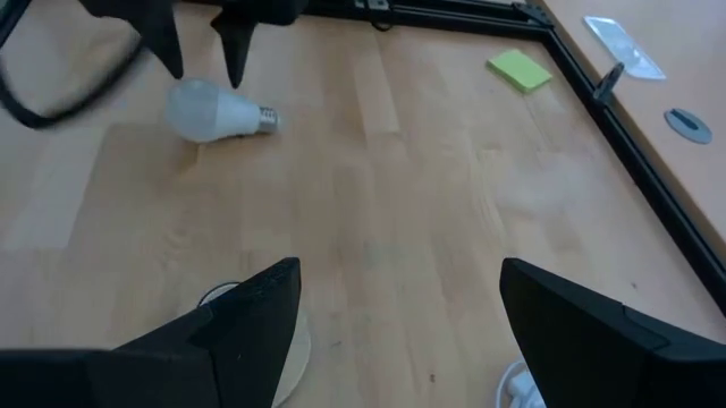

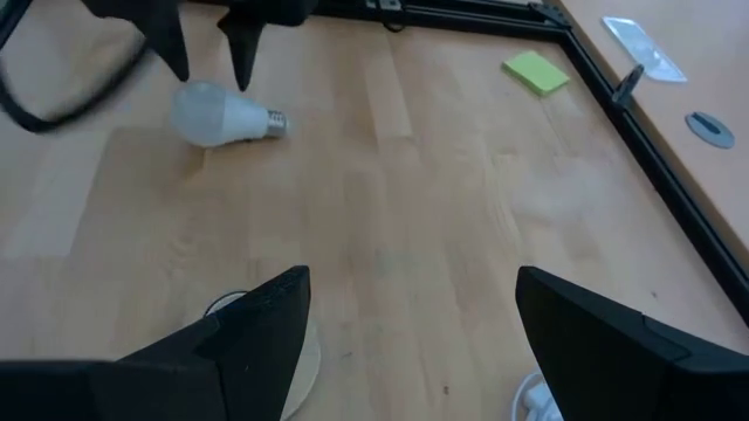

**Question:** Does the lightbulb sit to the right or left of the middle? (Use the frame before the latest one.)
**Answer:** left

